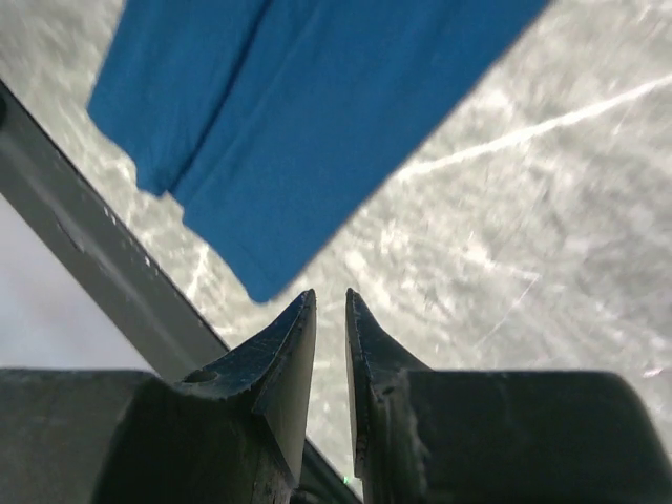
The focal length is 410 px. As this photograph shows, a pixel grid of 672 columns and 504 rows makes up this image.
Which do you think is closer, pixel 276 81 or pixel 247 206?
pixel 276 81

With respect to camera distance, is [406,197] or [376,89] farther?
[406,197]

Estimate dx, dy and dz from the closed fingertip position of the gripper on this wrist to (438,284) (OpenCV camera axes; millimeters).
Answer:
(68, 4, 127)

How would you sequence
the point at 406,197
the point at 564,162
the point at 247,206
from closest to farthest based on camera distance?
the point at 564,162 → the point at 406,197 → the point at 247,206

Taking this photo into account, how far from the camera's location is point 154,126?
0.330m

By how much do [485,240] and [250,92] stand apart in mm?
185

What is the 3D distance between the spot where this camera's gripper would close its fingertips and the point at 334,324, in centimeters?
18.3

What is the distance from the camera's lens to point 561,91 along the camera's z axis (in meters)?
0.208

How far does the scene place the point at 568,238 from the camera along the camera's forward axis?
0.232 metres

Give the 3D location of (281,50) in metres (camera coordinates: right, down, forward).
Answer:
(-0.039, -0.124, 0.257)

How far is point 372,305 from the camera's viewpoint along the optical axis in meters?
0.305

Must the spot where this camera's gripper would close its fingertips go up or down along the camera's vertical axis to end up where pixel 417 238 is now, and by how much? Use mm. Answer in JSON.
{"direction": "up", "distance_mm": 26}

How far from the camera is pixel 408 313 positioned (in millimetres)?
295

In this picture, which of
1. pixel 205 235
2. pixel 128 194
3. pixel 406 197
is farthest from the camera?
pixel 128 194

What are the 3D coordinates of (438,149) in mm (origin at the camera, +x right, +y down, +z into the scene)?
(56, -60, 245)

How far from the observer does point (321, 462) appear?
15.61 inches

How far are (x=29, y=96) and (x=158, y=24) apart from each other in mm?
189

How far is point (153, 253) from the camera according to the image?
391 mm

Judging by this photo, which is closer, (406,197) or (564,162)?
(564,162)

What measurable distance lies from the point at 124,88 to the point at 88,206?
138 millimetres

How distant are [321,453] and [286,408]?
0.350m

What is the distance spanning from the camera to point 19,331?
1.885ft

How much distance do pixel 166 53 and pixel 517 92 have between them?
0.245m

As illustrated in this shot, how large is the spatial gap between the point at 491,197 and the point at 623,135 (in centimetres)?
7.0

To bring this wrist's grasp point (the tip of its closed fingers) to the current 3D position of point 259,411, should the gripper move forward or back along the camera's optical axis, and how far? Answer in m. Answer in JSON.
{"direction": "back", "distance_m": 0.091}

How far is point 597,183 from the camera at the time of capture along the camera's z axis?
21.6cm

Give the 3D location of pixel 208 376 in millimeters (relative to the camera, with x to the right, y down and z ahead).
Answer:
(-25, 23, 75)
